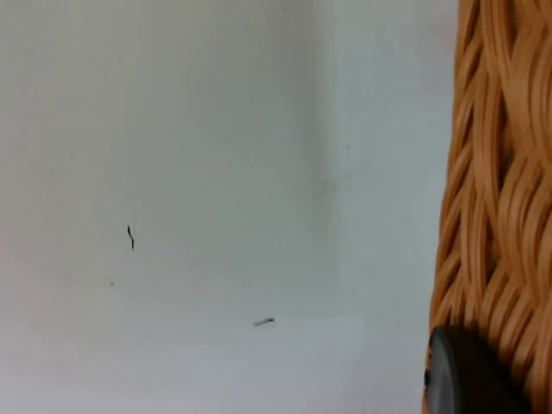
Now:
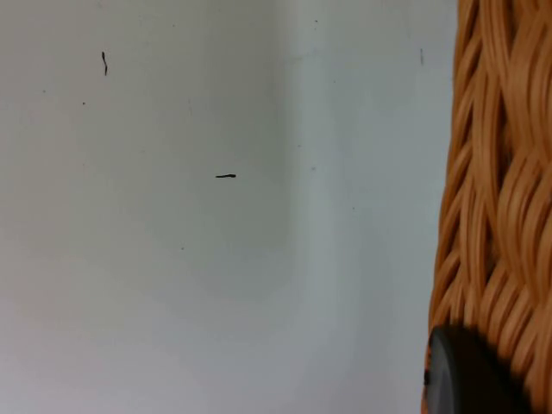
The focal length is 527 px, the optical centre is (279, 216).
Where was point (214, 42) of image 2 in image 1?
[243, 189]
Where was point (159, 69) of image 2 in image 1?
[188, 230]
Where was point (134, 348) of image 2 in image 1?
out of view
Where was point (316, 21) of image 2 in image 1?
[348, 143]
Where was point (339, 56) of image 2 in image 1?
[374, 175]
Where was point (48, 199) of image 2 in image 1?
[80, 393]
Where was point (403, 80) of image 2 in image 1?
[441, 186]
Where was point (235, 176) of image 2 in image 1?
[273, 320]
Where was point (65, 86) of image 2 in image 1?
[89, 271]
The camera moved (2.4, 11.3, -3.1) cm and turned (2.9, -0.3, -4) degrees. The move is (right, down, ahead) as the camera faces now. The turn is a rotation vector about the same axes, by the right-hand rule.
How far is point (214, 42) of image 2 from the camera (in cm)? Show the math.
Same point in image 1: (243, 189)
Lens distortion: small
Corrected for the turn = (243, 189) rotated by (-2.9, 0.3, 4) degrees = (247, 213)
Disparity in y = 213 - 42 = 171 px
Pixels from centre = 213 - 216 = -3 px
Depth = (focal length * move down - pixels from centre * move ahead) / disparity = (527 * 11.3 - (-3) * (-3.1)) / 171 = (5955.1 - 9.3) / 171 = 5945.8 / 171 = 34.8 cm
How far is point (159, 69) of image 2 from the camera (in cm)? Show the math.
Same point in image 1: (188, 230)
Lens distortion: small
Corrected for the turn = (188, 230) rotated by (-2.9, 0.3, 4) degrees = (189, 250)
Disparity in y = 250 - 69 = 181 px
Pixels from centre = 250 - 216 = 34 px
Depth = (focal length * move down - pixels from centre * move ahead) / disparity = (527 * 11.3 - 34 * (-3.1)) / 181 = (5955.1 - (-105.4)) / 181 = 6060.5 / 181 = 33.5 cm
